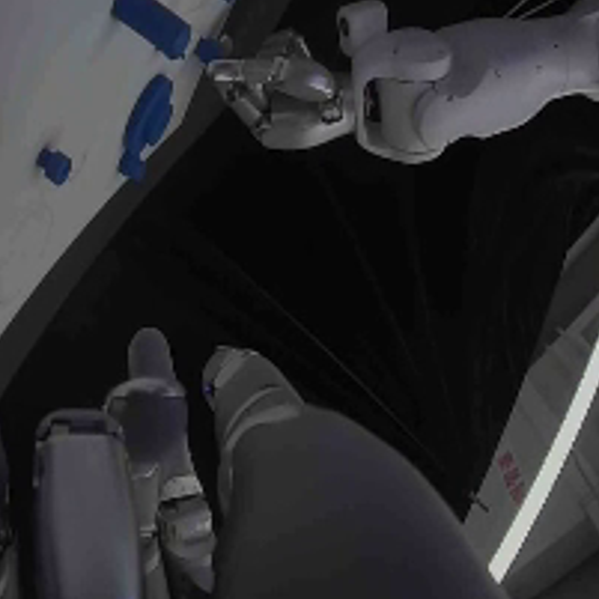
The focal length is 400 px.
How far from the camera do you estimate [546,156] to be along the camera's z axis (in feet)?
3.544

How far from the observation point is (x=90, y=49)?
0.545ft

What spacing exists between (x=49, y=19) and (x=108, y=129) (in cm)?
16.1

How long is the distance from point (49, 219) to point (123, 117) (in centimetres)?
9.0

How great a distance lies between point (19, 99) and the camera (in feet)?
0.436

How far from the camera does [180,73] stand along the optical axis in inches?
14.68

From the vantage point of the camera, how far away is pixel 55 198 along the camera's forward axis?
23.9cm

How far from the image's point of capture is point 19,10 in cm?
10.6

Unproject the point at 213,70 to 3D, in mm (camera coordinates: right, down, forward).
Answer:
(-78, -182, 375)

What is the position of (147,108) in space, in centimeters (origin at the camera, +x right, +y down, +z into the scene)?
(-11.7, -12.8, 30.6)

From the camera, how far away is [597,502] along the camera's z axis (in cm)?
154.0

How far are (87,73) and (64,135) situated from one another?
0.103 ft

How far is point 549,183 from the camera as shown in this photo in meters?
1.101

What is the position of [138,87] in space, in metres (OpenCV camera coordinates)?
(-0.118, -0.137, 0.289)

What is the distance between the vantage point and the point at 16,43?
0.371 feet
